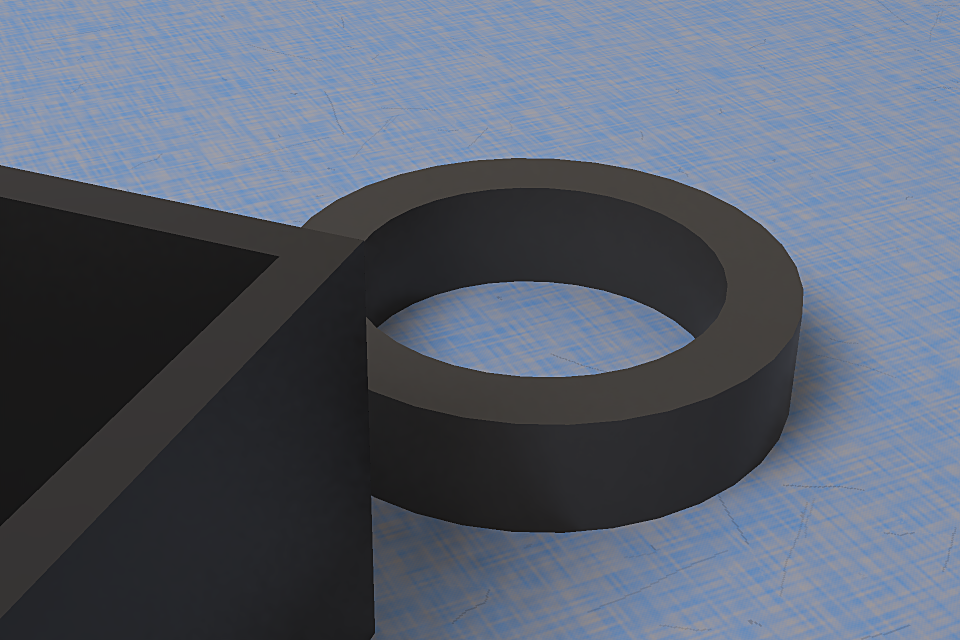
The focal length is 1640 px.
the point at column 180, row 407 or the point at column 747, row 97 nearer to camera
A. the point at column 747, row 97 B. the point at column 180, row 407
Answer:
B.
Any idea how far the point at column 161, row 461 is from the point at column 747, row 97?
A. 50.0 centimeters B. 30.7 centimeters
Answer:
B.
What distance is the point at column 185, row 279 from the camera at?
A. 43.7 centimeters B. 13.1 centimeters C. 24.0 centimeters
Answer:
C.
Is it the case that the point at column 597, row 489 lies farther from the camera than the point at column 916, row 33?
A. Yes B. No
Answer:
B.
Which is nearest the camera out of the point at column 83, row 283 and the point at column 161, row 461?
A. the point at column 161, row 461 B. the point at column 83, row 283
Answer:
A.
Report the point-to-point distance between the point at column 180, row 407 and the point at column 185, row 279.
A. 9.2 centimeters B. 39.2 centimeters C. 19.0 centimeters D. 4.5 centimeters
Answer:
D.
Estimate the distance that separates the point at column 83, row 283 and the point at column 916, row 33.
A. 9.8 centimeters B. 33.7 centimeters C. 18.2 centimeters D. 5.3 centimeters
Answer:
B.
